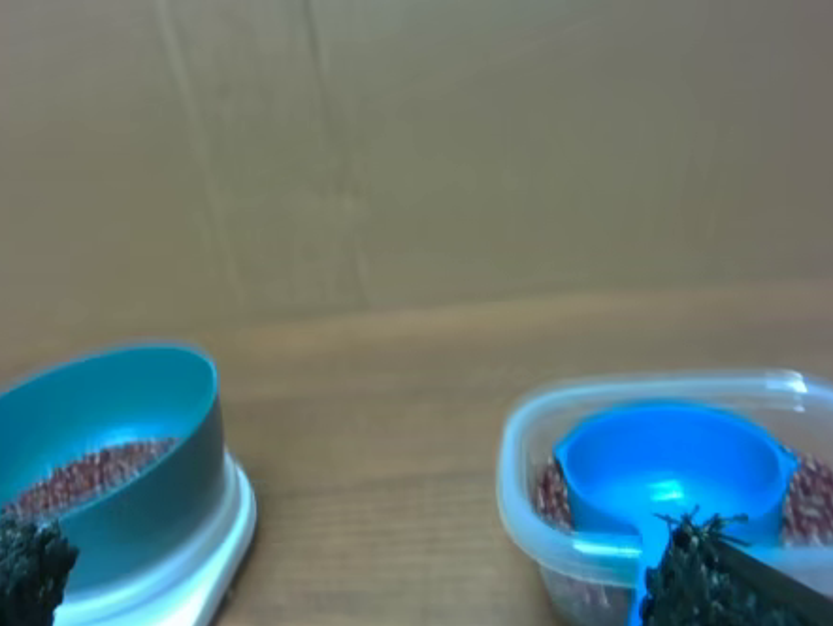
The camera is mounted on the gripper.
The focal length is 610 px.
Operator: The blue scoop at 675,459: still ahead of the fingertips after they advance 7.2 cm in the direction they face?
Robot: yes
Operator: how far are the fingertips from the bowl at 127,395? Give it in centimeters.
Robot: 34.7 cm
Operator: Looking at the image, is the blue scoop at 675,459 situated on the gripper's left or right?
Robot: right
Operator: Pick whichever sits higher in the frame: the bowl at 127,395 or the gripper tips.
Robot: the bowl at 127,395
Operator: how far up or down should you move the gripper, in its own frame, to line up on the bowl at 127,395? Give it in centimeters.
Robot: down 13.1 cm
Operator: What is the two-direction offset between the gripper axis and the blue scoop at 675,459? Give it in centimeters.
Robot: right 14.9 cm / down 10.5 cm
